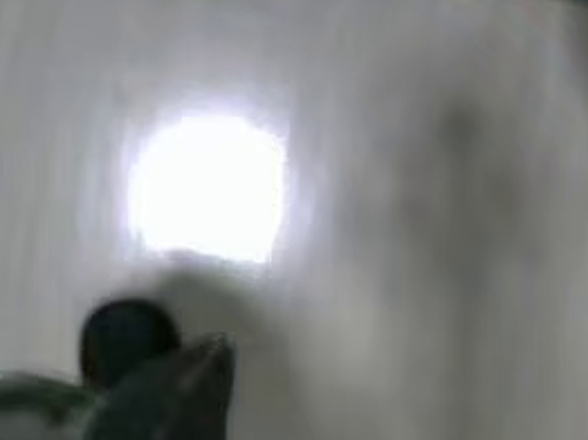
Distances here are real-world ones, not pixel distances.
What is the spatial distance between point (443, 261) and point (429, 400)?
96 millimetres

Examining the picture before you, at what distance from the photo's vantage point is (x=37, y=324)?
0.618 metres

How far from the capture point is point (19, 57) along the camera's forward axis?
1.998ft

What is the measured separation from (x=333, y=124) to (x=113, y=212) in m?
0.152

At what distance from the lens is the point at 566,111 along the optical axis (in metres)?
0.599

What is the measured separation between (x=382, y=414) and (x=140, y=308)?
17.4 cm

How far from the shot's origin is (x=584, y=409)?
61.0 centimetres

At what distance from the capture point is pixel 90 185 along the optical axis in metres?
0.613

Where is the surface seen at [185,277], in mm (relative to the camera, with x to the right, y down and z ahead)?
(-70, 38, 616)

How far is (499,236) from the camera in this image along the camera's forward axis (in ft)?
1.992

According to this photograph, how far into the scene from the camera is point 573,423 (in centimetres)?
61.1

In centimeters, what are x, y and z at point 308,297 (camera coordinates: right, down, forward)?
(1.0, 5.2, 61.6)

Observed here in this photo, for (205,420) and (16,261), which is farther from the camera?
(16,261)

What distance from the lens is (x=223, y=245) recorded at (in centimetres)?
61.4

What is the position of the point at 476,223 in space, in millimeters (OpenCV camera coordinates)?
(122, 2, 608)

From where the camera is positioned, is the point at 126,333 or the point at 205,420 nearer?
the point at 205,420

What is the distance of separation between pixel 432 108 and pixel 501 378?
0.189m

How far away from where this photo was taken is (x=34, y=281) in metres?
0.616

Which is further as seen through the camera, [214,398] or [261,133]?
[261,133]

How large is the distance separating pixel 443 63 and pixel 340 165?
0.095m

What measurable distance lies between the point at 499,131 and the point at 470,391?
0.178m
